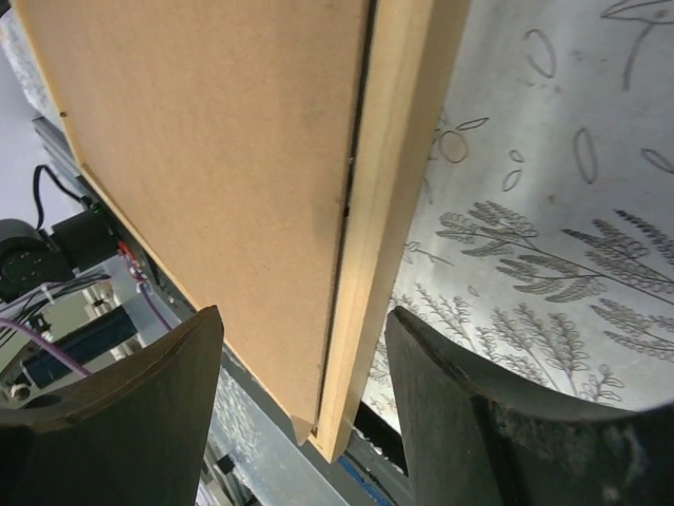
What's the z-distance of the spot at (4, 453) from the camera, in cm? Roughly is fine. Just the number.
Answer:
4
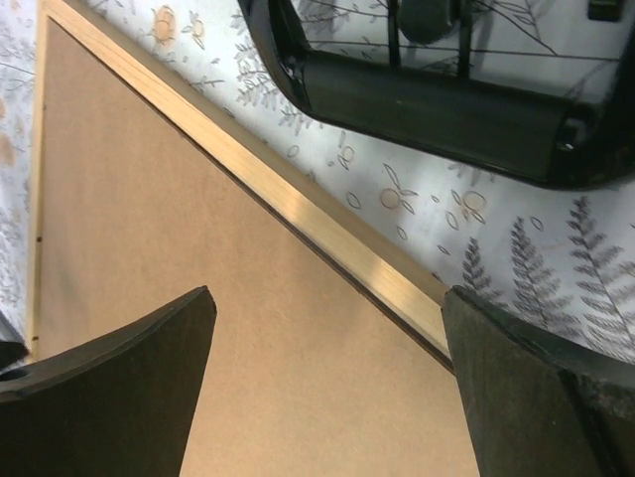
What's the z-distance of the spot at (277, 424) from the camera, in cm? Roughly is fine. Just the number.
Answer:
22
